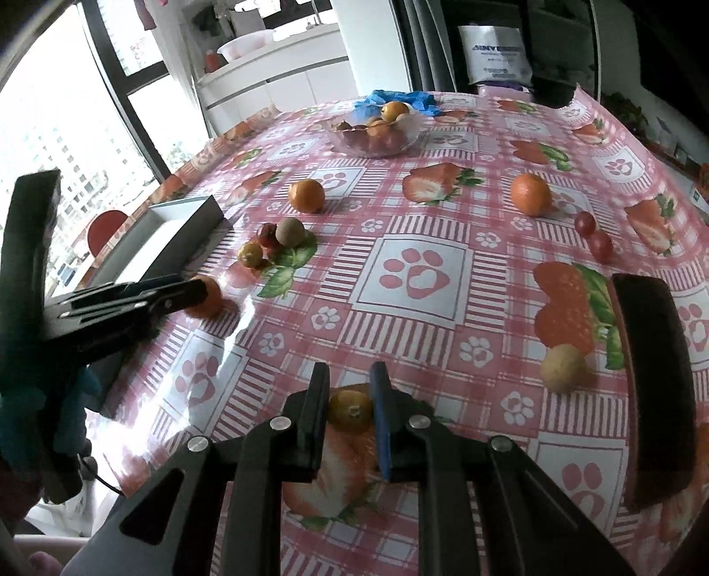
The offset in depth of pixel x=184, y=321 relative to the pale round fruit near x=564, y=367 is 116mm.
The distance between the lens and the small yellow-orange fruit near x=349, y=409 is 104mm.
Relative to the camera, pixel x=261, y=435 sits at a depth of 72mm.
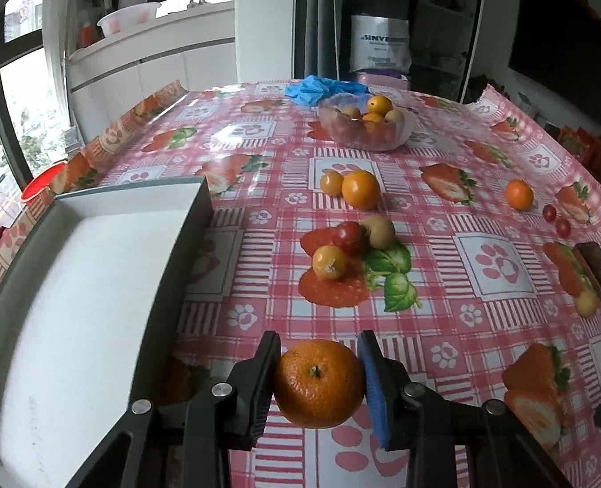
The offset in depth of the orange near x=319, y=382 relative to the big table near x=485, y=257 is -108mm.
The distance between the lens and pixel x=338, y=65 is 1070mm.
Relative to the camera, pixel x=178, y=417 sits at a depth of 64mm.
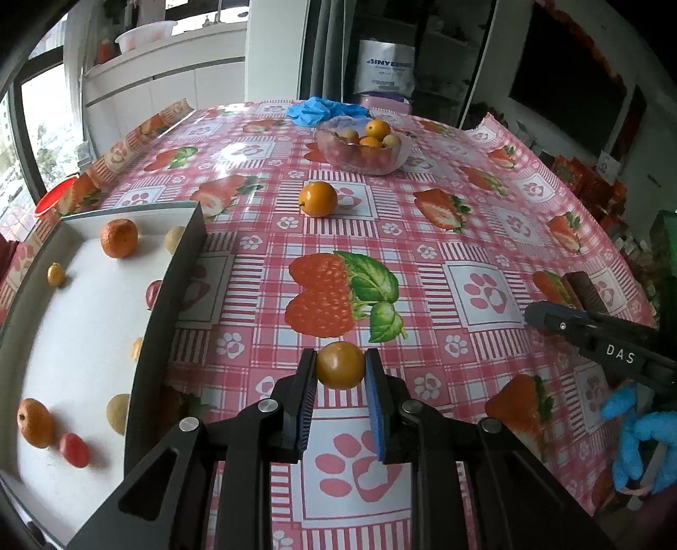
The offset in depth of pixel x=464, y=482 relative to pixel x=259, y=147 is -222mm.
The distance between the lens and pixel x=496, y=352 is 173mm.
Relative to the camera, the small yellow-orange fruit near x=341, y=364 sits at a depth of 109mm.
